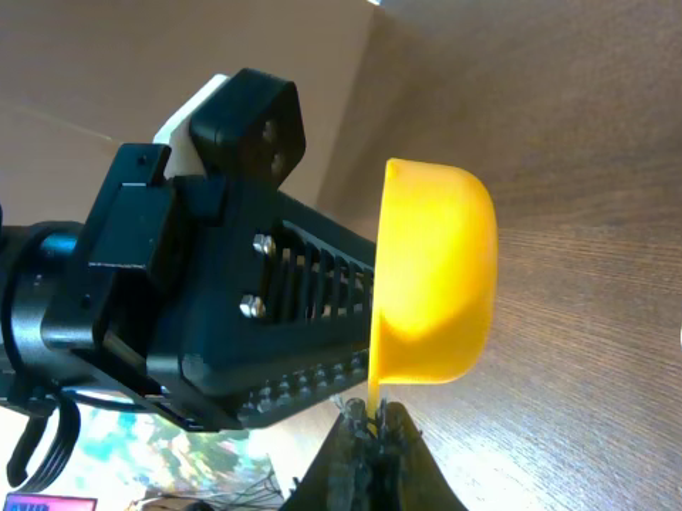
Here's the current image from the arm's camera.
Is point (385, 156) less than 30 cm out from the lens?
no
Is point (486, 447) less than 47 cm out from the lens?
yes
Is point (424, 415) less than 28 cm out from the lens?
no
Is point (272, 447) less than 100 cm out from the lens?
yes
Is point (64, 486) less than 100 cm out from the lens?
no
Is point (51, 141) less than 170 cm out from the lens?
yes
